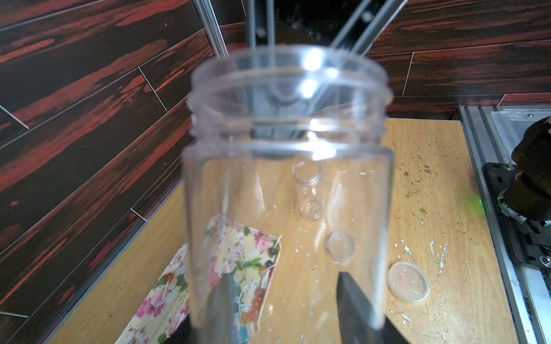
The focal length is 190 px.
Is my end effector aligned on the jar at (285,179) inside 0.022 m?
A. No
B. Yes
A
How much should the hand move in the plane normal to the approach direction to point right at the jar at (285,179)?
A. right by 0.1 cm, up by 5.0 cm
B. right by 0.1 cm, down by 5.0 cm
A
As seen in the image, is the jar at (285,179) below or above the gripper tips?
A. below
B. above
B
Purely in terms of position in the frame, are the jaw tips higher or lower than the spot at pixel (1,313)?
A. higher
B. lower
A
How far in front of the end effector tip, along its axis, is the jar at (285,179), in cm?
0.8 cm
